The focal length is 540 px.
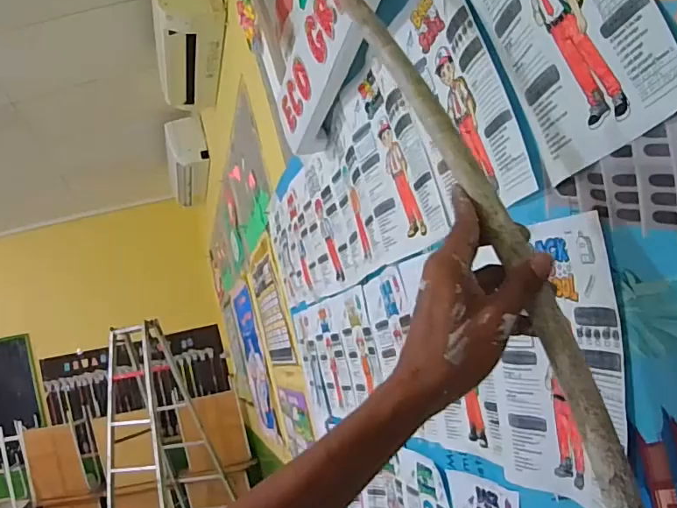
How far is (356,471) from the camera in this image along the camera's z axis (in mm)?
320

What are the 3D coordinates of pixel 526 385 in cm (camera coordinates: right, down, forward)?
(21.3, 14.2, 56.2)

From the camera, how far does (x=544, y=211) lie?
507 millimetres

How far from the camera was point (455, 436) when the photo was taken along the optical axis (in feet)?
2.52

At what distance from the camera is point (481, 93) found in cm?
54.7

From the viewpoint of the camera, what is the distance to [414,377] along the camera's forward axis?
0.32 m

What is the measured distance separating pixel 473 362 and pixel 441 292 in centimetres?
4.7

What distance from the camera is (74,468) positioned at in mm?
4429

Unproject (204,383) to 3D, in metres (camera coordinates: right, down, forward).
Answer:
(-1.349, 1.316, 5.253)

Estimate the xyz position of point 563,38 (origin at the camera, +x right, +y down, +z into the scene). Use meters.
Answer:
(0.194, -0.179, 0.399)

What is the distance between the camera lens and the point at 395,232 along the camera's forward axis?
83.1 cm

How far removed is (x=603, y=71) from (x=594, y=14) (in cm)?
4.5

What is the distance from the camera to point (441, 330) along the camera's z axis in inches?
12.88

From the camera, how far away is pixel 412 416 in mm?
322

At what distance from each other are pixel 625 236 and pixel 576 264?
2.94 inches
